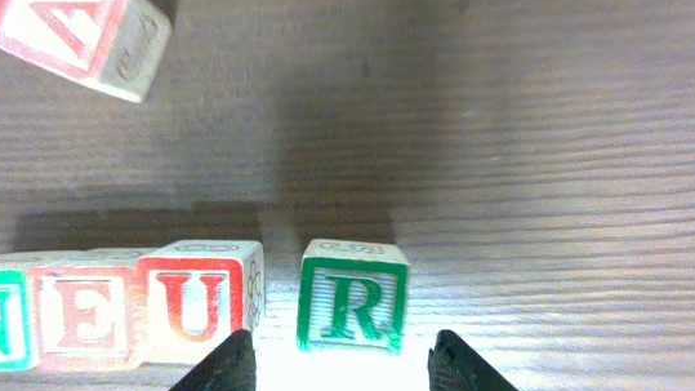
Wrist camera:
Estimate depth: pixel (110,296). Answer in a sentence.
Answer:
In this image, the depth of pixel (110,296) is roughly 11.6 cm.
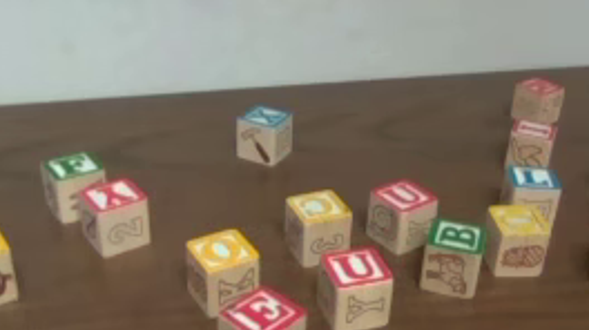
Estimate depth: pixel (304,161). Answer in a sentence.
Answer:
In this image, the depth of pixel (304,161) is roughly 52.7 cm.
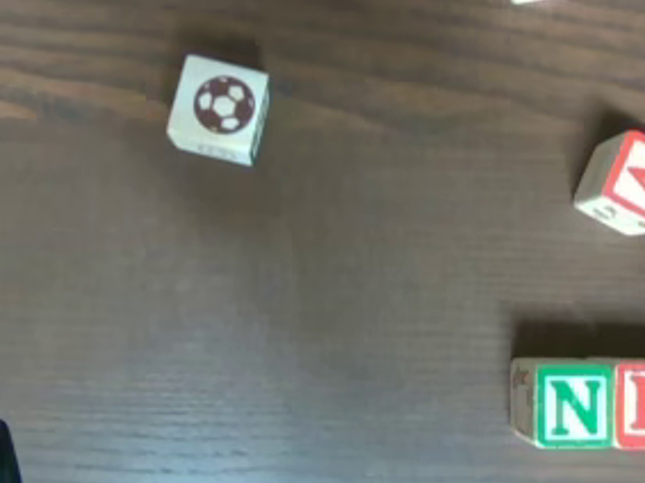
Estimate depth: pixel (586,395). Answer in a sentence.
Answer:
In this image, the depth of pixel (586,395) is roughly 26.5 cm.
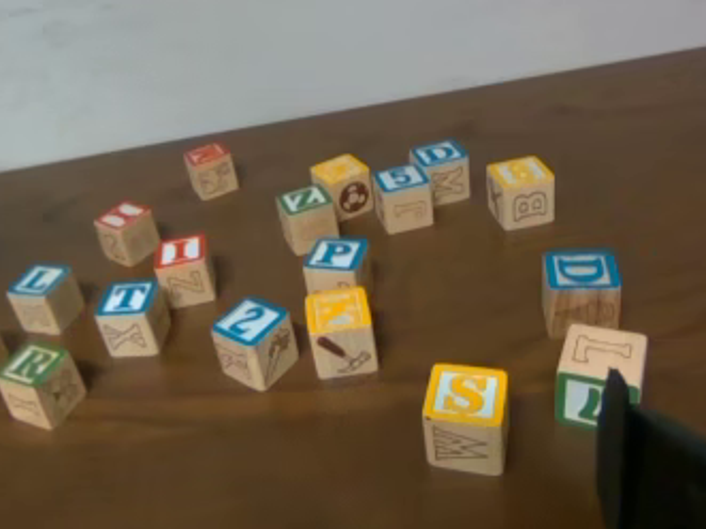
Estimate depth: pixel (154,365). Answer in a sentence.
Answer:
In this image, the depth of pixel (154,365) is roughly 36.9 cm.
